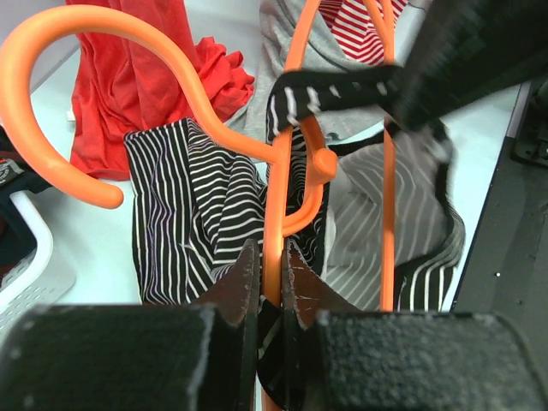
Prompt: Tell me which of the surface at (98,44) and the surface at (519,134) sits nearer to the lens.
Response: the surface at (519,134)

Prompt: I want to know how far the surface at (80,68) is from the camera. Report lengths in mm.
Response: 524 millimetres

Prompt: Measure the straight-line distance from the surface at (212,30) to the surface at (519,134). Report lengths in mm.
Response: 498 millimetres

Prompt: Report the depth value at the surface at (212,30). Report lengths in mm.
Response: 579 millimetres

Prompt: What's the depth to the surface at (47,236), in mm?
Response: 314 millimetres

